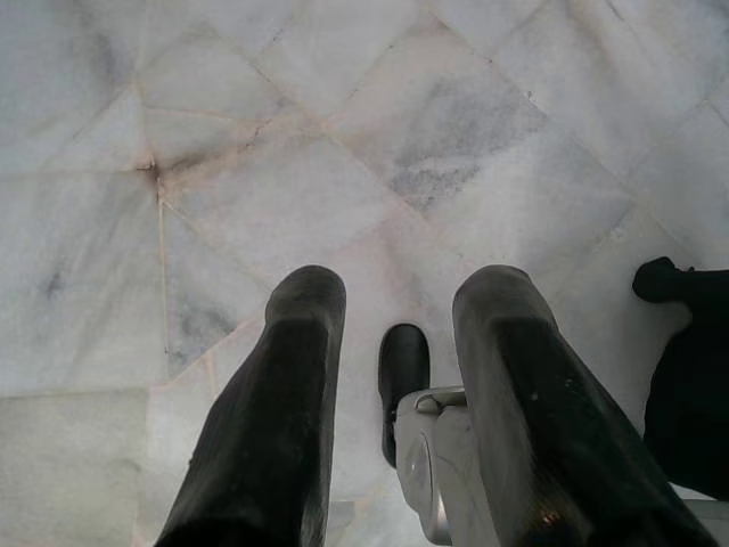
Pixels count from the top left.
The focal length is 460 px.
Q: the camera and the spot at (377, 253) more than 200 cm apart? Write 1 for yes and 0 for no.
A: 0
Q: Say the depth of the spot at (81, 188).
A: It's roughly 65 cm from the lens.
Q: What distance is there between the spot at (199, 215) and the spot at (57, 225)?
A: Just about 21 cm.
